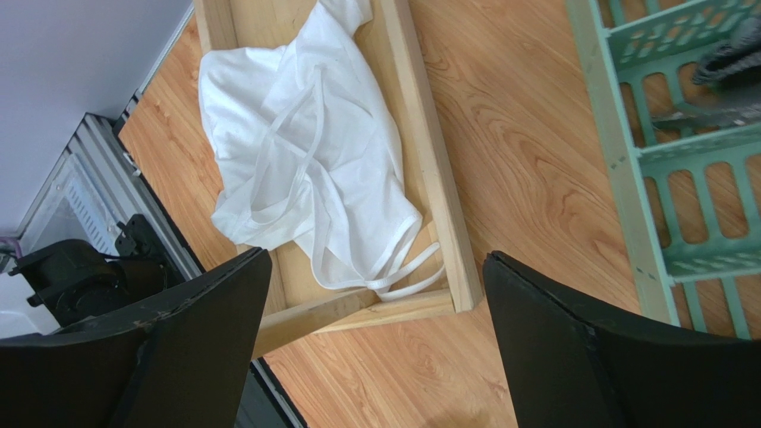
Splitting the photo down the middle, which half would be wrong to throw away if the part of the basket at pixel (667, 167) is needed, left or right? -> Right
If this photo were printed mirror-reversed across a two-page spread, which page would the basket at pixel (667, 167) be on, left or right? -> Left
